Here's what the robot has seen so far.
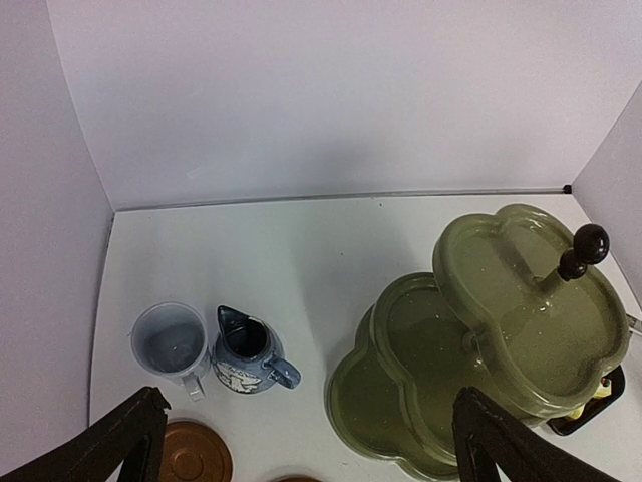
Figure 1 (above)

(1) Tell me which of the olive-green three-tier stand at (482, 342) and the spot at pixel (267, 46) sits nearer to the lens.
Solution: the olive-green three-tier stand at (482, 342)
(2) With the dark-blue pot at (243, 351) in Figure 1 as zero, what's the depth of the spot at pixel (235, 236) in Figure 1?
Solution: 17.0cm
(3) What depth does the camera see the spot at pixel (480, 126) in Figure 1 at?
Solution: 56.3cm
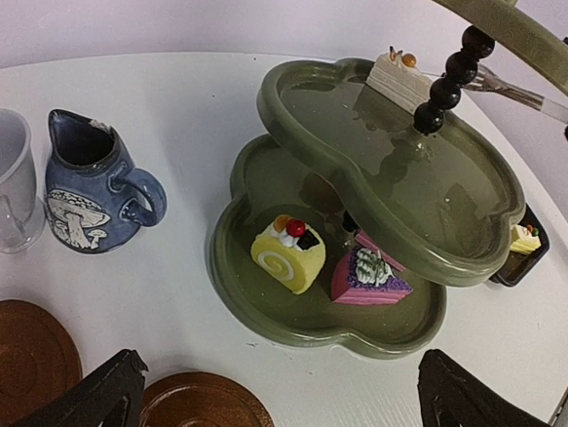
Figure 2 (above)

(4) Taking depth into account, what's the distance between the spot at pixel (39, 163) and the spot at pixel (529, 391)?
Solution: 62.4cm
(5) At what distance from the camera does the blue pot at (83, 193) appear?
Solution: 20.7cm
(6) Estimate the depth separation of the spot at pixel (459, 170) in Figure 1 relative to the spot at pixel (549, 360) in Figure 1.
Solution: 45.7cm
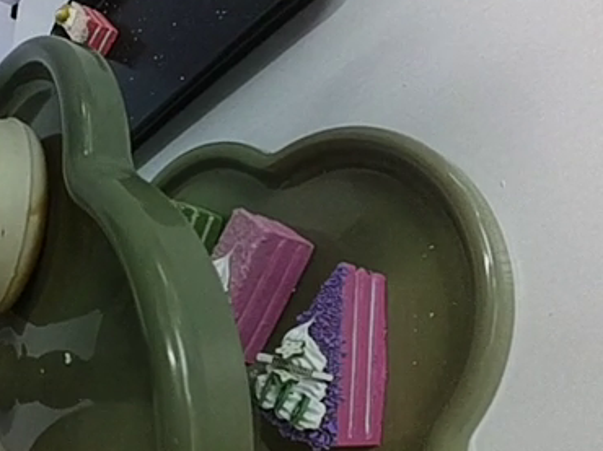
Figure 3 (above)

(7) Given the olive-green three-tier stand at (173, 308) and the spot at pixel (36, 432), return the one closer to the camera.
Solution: the olive-green three-tier stand at (173, 308)
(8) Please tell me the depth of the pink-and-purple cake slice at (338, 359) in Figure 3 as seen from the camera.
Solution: 20.3cm
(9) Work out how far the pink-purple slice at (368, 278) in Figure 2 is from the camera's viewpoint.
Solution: 28.0cm
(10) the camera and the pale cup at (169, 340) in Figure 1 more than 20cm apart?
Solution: yep
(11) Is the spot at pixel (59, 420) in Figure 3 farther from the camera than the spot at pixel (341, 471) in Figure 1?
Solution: nope
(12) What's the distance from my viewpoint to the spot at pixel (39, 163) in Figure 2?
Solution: 27.7cm
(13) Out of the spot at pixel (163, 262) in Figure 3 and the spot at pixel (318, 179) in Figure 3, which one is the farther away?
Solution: the spot at pixel (318, 179) in Figure 3
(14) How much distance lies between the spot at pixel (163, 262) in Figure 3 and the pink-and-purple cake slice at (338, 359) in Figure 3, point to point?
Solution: 11.6cm
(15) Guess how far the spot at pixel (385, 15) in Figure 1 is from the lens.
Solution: 37.9cm
